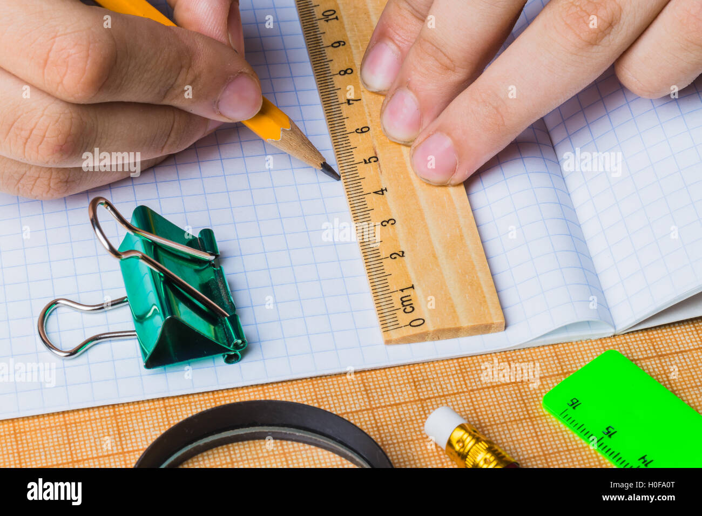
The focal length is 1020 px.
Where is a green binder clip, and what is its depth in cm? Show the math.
Location: (165, 293)
Edges: (89, 214), (241, 354)
Size in the image = √((241 − 89)² + (354 − 214)²) = 207 px
True size ≈ 5.0 cm
Depth = focal length × true size / size in the image = 1020 × 5.0 / 207 = 24.6 cm
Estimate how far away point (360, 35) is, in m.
0.308
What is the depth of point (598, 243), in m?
0.273
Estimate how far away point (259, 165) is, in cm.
28.2
